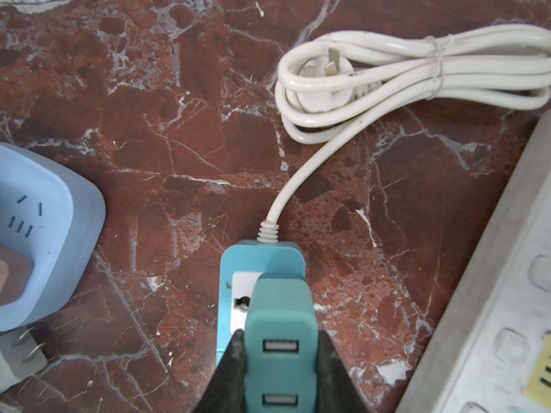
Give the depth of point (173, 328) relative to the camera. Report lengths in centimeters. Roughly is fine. Its depth is about 16 centimeters.
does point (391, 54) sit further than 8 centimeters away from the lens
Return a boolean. True
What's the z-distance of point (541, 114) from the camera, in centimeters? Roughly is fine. I'd say 16 centimeters.
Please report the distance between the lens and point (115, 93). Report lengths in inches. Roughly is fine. Close to 7 inches.
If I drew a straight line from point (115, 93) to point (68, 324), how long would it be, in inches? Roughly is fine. Approximately 6 inches.
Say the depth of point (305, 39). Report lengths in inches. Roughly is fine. 7 inches from the camera.
